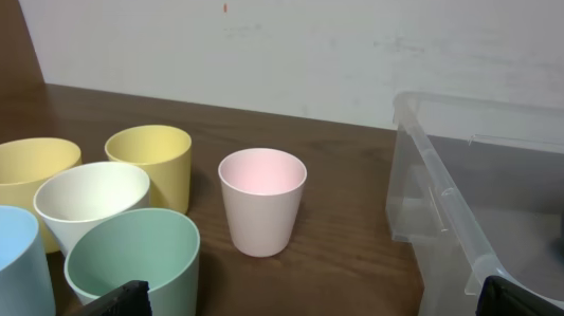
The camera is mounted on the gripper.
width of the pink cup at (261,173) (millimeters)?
67 mm
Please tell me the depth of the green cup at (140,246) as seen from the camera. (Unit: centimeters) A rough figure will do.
25 cm
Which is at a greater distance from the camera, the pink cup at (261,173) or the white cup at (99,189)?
The pink cup
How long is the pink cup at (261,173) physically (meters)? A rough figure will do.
0.10 m
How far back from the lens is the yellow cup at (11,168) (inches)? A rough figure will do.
12 in
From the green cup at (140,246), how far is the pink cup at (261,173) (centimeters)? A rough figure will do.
13 cm
